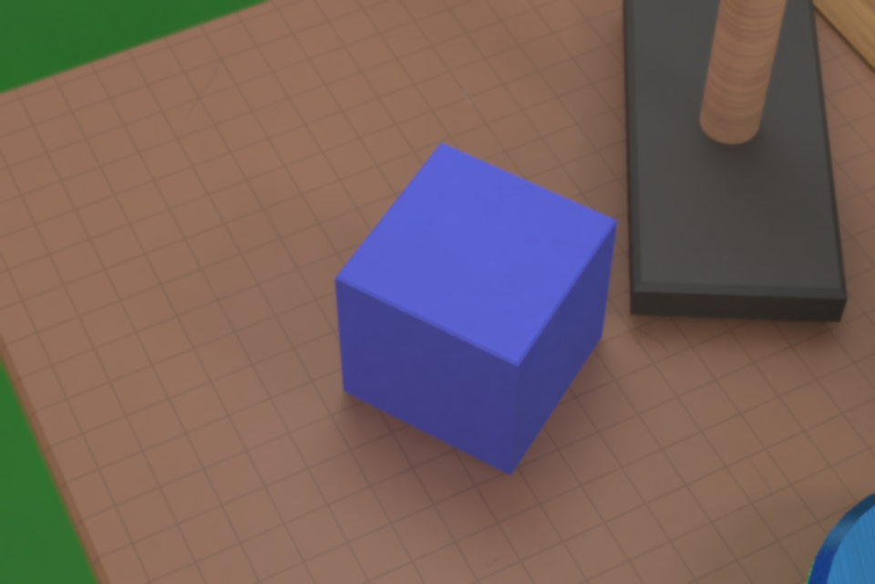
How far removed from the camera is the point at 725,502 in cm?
46.5

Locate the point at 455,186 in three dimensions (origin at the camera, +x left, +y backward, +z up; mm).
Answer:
(-5, -461, 27)

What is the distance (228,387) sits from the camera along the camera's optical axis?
0.49m

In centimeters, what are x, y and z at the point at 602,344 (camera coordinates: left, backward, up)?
(-4.6, -49.5, -1.5)

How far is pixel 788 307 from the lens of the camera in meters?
0.49

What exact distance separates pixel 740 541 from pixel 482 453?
2.78 inches

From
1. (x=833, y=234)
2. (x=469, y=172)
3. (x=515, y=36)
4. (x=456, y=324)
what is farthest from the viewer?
(x=515, y=36)

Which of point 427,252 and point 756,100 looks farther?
point 756,100

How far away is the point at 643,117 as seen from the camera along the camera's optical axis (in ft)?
1.72

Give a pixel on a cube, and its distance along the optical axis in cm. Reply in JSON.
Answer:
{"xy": [474, 306], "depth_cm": 43.8}

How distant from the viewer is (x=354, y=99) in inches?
21.66

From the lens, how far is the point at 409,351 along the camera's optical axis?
45.1 cm

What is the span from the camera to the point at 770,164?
512mm

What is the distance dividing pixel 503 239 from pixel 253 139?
0.394 ft

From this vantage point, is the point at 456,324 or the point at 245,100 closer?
the point at 456,324

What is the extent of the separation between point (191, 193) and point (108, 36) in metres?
0.93

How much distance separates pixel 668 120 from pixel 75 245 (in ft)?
0.58

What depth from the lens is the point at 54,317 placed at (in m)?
0.50
